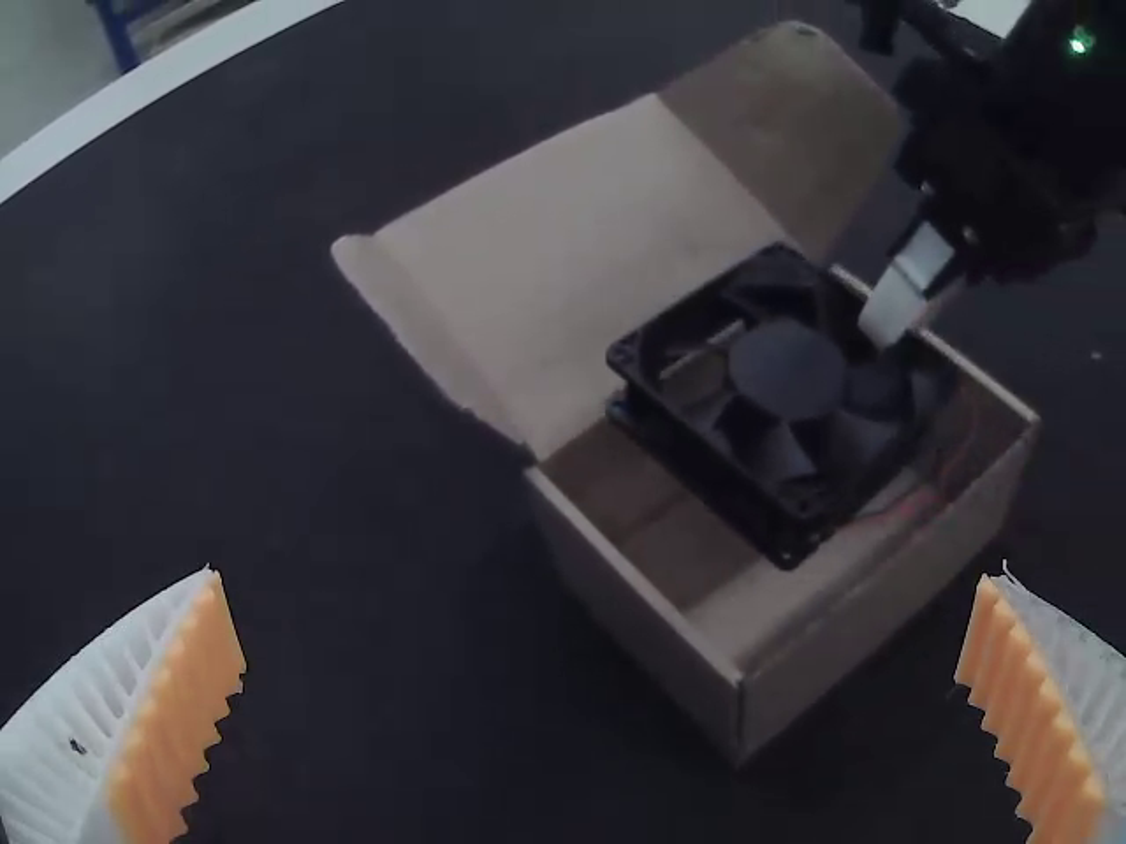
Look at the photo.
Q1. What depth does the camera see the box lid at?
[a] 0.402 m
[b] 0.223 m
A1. [a]

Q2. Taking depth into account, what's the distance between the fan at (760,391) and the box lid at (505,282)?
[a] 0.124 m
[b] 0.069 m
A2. [a]

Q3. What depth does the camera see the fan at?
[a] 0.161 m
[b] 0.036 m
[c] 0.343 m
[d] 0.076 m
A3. [c]

